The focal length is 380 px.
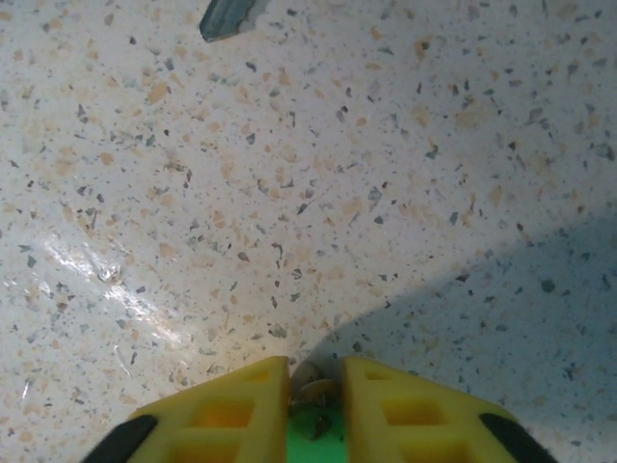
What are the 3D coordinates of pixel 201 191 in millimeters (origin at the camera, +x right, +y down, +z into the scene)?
(-26, -11, 91)

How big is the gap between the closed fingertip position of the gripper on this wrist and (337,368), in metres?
0.006

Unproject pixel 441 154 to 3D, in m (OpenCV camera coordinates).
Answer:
(0.032, -0.020, 0.093)

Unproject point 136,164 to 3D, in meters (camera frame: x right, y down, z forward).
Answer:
(-0.042, -0.017, 0.090)

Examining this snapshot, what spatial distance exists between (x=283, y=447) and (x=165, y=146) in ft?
0.239

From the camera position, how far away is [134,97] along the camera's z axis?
0.089 m

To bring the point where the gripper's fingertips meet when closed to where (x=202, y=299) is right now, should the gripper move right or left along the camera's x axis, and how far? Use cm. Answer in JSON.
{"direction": "left", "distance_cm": 2.8}

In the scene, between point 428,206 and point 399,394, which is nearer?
point 399,394

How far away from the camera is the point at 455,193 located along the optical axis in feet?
0.307

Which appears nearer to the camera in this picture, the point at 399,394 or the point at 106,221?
the point at 399,394

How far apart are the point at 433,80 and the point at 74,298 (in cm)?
10.3

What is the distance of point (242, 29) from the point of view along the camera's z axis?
0.291 feet

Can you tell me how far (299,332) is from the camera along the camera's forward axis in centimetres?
9.5

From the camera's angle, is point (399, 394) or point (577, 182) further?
point (577, 182)

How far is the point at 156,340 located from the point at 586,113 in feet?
0.398

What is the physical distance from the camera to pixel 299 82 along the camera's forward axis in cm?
9.0

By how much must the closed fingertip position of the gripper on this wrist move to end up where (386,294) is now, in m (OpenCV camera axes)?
(0.018, -0.020, 0.002)

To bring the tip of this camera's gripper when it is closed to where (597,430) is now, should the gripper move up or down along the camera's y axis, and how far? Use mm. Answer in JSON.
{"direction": "down", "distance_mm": 18}

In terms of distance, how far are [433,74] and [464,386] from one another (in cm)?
7.9

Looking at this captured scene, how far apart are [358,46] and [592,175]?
67mm

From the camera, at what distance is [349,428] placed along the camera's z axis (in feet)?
0.254

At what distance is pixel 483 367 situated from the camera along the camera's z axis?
3.83 inches

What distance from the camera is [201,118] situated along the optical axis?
9.0 cm

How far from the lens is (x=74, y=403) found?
94 mm
